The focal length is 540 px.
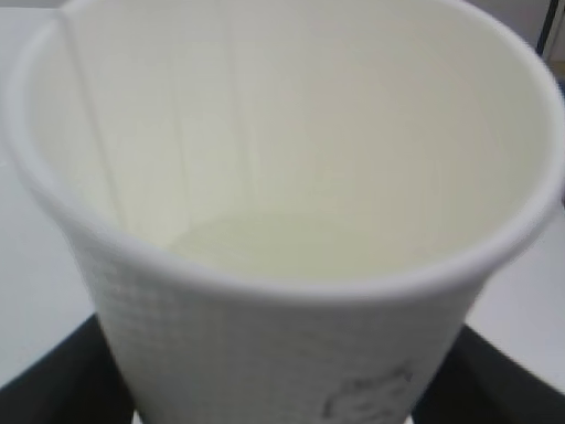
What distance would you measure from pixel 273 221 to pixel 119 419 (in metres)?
0.06

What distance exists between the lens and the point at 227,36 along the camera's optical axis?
0.376 ft

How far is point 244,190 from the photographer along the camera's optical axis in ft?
0.45

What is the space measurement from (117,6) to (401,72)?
0.06 metres

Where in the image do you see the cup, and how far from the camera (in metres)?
[286,369], 0.065 metres

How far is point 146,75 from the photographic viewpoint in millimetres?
106

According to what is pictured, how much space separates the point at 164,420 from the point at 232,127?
66 millimetres

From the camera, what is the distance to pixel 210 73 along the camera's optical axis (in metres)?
0.12

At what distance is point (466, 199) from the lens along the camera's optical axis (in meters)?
0.10

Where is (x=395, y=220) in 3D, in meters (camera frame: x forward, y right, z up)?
(0.125, 0.026, -0.002)

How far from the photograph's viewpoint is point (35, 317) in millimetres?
271

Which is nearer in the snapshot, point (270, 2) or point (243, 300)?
point (243, 300)

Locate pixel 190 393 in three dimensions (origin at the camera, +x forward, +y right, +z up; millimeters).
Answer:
(76, -13, -25)

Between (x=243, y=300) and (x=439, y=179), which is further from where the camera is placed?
(x=439, y=179)

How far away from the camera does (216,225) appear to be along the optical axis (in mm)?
140

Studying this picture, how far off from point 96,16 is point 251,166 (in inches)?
2.11

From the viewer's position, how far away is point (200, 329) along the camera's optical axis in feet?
0.20

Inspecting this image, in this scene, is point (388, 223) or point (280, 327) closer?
point (280, 327)
